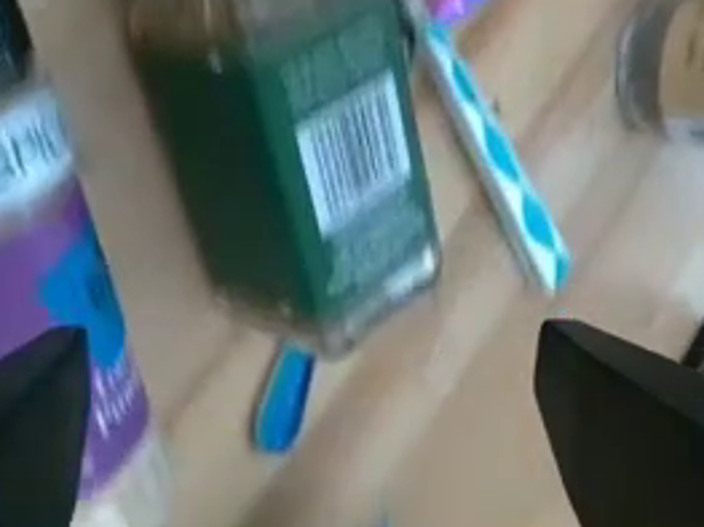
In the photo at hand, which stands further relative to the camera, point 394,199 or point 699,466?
point 394,199

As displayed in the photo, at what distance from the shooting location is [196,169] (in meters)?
0.185

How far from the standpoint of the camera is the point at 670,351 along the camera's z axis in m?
0.420

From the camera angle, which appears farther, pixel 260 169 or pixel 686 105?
pixel 686 105

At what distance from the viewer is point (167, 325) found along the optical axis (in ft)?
0.676

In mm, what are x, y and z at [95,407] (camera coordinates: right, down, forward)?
(-43, 24, 141)

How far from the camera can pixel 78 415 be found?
3.89 inches

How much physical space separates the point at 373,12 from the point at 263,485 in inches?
5.29

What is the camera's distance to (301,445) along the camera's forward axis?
25.0 cm

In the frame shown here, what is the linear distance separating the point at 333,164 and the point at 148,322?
0.205 ft

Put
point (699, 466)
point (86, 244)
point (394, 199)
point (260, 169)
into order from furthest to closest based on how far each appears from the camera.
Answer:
1. point (394, 199)
2. point (260, 169)
3. point (86, 244)
4. point (699, 466)

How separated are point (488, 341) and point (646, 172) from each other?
11.2 cm

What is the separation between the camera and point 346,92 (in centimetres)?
17.1

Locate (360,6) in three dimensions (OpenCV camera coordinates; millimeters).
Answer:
(1, -50, 169)

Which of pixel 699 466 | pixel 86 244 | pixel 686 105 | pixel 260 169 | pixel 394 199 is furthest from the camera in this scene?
pixel 686 105

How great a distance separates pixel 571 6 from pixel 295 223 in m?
0.175

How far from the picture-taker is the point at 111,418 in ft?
0.475

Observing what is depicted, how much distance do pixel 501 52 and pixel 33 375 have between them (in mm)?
223

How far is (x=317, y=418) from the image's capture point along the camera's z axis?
9.97 inches

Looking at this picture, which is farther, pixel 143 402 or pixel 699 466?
pixel 143 402

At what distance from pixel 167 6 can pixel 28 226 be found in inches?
2.26

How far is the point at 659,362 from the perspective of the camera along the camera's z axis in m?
0.096

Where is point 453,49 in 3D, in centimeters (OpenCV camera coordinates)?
(2.9, -6.4, 26.2)
